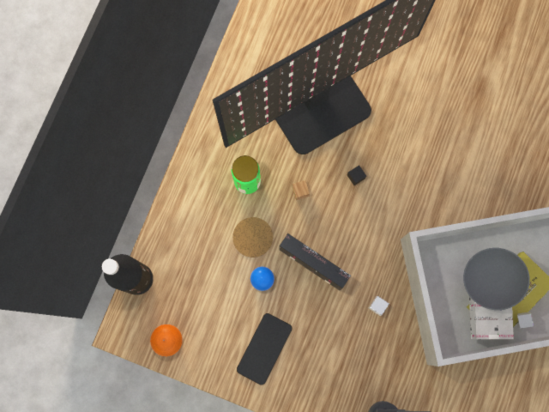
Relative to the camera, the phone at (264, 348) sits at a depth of 172 centimetres.
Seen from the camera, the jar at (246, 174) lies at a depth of 166 centimetres.
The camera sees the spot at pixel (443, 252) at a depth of 176 centimetres.
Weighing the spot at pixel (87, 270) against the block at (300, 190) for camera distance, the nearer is the block at (300, 190).
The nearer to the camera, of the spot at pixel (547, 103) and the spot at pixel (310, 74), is the spot at pixel (310, 74).
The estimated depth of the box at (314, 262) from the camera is 168 centimetres.
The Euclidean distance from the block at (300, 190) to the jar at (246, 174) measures 17 centimetres.
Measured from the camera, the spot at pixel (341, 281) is 167 centimetres away.
